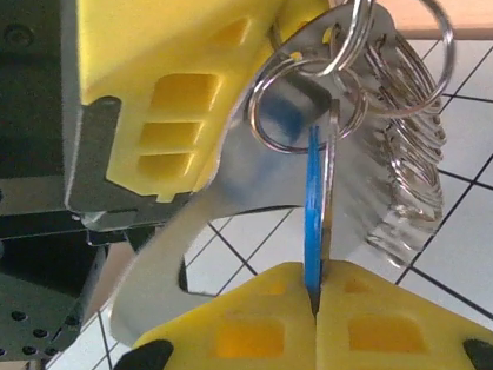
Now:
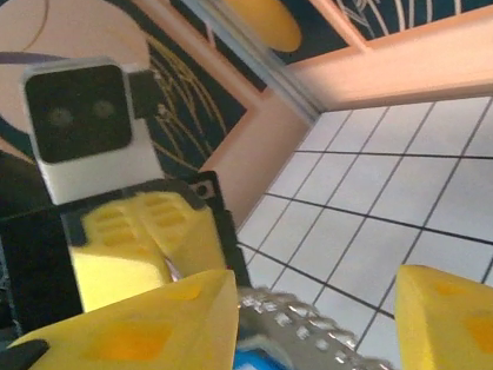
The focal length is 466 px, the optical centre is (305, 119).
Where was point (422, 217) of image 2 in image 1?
[474, 170]
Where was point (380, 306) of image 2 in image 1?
[413, 264]
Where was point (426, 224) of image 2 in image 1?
[478, 178]
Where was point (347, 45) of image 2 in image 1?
out of view
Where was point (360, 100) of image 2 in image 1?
[403, 31]
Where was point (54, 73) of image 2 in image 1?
moved
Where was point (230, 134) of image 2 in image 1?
hidden
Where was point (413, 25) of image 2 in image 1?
out of view
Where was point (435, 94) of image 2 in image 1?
out of view
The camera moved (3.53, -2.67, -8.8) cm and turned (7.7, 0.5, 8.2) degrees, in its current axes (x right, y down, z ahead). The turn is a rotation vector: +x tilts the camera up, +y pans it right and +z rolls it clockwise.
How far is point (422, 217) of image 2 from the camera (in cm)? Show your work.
Match in image 1: (474, 170)
Lens distortion: small
Without the rotation = (474, 170) rotated by (-7.7, -0.5, -8.2) degrees = (483, 209)
Shift in x = 483 − 422 = 61 px
Pixels from centre = 483 − 305 = 178 px
Depth = (focal length × move right − pixels from centre × move ahead) / shift = (466 × 3.53 − 178 × (-8.8)) / 61 = (1644.98 − (-1566.4)) / 61 = 3211.38 / 61 = 52.6 cm
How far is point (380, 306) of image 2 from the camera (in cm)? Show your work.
Match in image 1: (413, 264)
Lens distortion: small
Without the rotation = (413, 264) rotated by (-7.7, -0.5, -8.2) degrees = (439, 318)
Shift in x = 439 − 380 = 59 px
Pixels from centre = 439 − 305 = 134 px
Depth = (focal length × move right − pixels from centre × move ahead) / shift = (466 × 3.53 − 134 × (-8.8)) / 59 = (1644.98 − (-1179.2)) / 59 = 2824.18 / 59 = 47.9 cm
